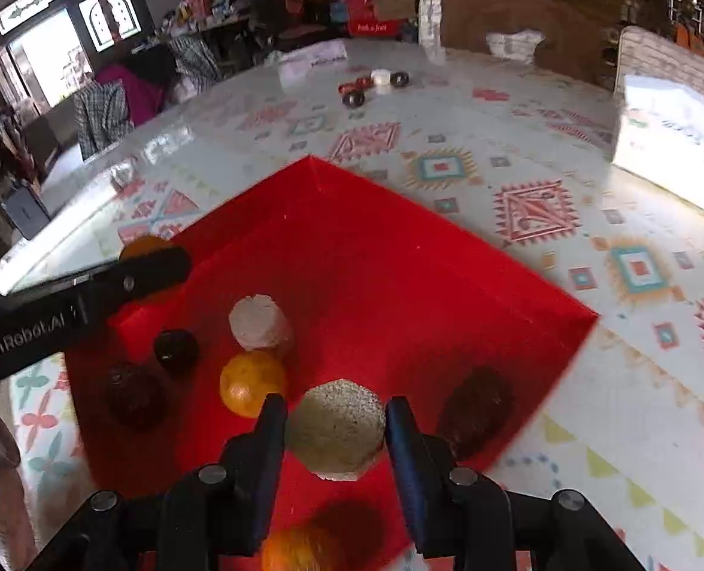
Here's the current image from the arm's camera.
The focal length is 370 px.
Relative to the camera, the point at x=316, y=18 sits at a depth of 281 cm.
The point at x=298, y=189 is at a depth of 28 cm.
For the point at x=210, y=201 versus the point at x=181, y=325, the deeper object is the point at x=210, y=201.
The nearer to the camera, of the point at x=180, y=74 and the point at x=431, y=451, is the point at x=431, y=451.
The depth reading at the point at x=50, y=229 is 33 cm.
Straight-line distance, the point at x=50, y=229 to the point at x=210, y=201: 23 cm.
